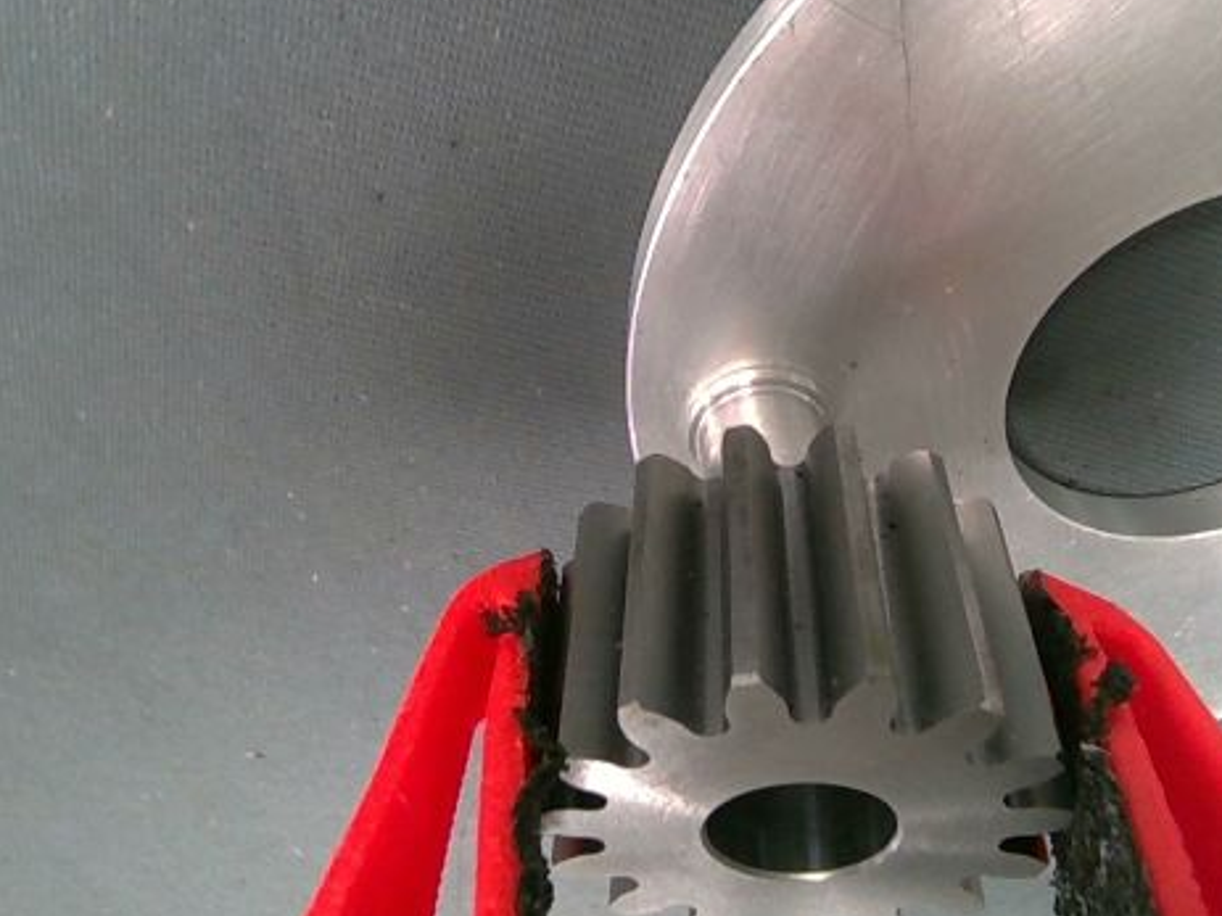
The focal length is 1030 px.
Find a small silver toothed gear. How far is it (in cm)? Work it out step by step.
Pixel: (806, 727)
Edge pixels: (566, 665), (1050, 708)
Size in pixels = sqrt((1050 - 566)^2 + (708 - 665)^2) = 486 px
Physical size ≈ 3.7 cm
Distance from the camera = focal length * physical size / size in pixels = 1030 * 3.7 / 486 = 7.8 cm
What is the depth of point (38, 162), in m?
0.098
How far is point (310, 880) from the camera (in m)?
0.175
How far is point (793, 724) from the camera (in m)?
0.072
